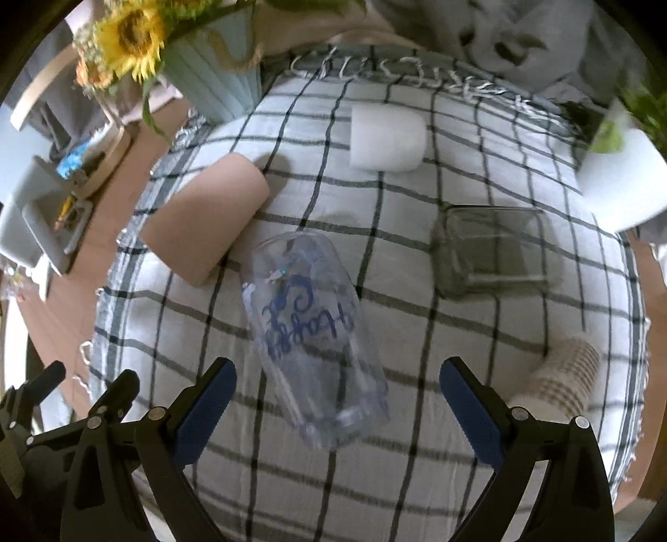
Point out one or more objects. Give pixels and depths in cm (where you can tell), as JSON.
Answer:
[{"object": "white plant pot", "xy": [616, 179]}, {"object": "white cup", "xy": [385, 140], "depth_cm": 17.9}, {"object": "checked paper cup", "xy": [558, 380]}, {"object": "sunflower vase", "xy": [209, 71]}, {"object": "dark glass tumbler", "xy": [491, 250]}]

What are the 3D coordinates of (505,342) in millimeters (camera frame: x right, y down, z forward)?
(135, 45, 171)

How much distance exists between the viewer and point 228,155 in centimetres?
18.1

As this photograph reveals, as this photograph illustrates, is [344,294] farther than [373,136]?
No

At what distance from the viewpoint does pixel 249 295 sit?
0.138m

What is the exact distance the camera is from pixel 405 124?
0.173 metres

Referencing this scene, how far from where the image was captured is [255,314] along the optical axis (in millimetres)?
133

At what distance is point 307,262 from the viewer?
135 mm

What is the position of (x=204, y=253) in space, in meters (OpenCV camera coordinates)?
(-0.099, -0.024, 0.172)

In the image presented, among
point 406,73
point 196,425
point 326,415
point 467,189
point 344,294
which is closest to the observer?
point 196,425

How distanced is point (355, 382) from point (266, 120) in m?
0.315

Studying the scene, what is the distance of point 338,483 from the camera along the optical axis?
0.151 metres

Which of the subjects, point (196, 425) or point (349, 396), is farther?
point (349, 396)

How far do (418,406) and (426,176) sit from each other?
203 millimetres

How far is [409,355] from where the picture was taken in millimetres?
177

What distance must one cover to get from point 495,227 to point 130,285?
0.345 m

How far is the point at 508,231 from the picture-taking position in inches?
5.74

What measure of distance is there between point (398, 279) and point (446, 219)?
0.060 meters
